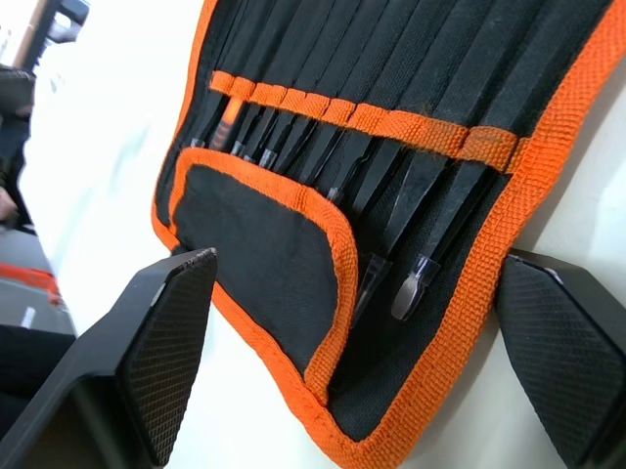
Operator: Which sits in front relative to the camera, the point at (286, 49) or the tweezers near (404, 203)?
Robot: The tweezers near (404, 203) is closest.
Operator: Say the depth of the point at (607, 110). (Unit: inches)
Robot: About 3.4 in.
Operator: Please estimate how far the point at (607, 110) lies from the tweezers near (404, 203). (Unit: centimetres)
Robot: They're about 5.2 cm apart.
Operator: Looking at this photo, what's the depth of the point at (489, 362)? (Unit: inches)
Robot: It's roughly 3.7 in from the lens.
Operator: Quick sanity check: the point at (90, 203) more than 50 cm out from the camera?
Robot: No
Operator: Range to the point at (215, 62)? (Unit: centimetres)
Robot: It's 21.1 cm away.
